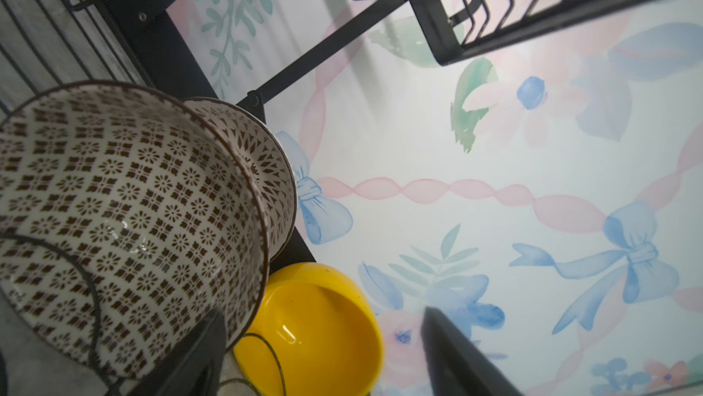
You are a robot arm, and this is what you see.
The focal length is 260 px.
The distance from the fingertips to the yellow bowl seen at (314, 335) is 15 cm.
